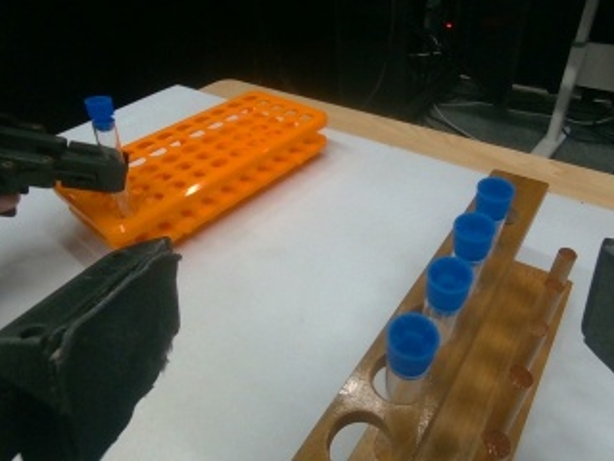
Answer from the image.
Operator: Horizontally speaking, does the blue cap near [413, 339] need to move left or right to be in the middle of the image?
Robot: left
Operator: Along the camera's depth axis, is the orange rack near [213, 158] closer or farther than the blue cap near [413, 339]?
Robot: farther
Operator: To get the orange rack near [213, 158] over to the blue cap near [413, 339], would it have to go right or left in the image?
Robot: right
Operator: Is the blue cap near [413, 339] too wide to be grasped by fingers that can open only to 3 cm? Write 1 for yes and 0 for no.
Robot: 0
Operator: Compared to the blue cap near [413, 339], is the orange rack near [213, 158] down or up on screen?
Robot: up
